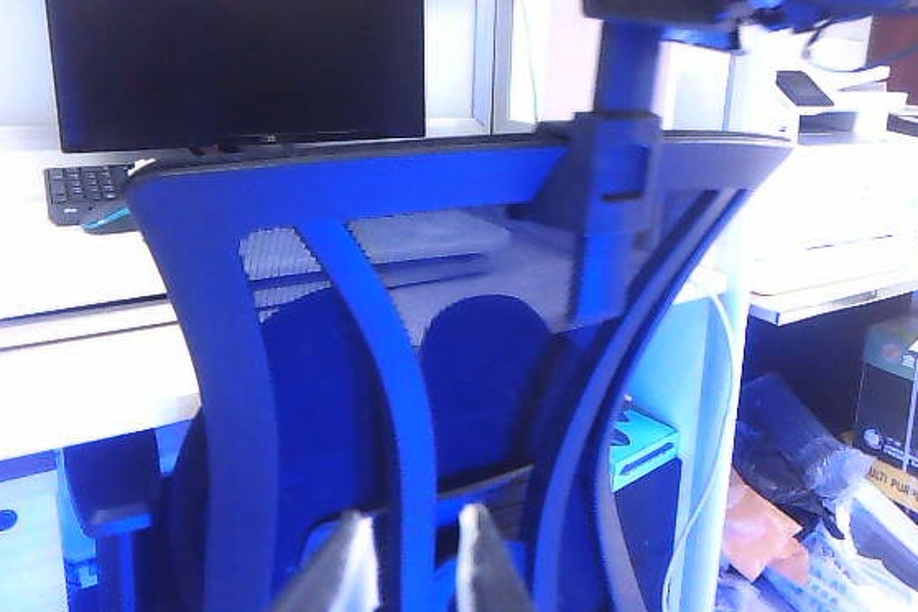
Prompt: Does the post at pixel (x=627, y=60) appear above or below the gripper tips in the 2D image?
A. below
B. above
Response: B.

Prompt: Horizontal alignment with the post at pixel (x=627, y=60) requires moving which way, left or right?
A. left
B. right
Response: B.

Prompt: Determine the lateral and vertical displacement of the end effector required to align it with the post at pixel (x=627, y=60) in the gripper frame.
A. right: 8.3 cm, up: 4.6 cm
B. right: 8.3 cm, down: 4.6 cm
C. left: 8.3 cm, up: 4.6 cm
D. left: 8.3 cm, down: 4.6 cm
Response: B.

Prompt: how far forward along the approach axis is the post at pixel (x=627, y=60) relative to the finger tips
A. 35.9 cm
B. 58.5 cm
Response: A.

